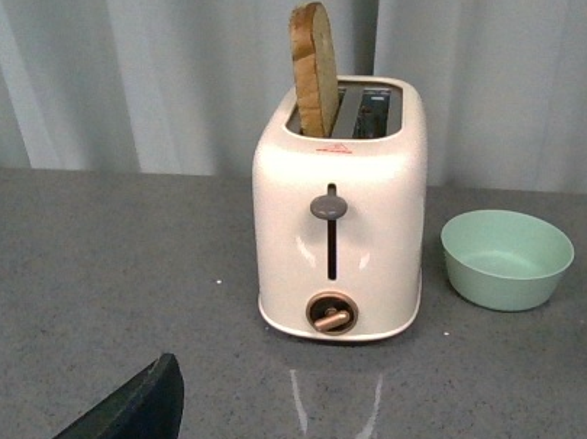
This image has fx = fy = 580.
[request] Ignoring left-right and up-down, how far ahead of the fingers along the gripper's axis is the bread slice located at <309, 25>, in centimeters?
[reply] 36.6 centimeters.
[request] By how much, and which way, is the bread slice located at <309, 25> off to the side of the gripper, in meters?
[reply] My estimate is 0.042 meters to the left.
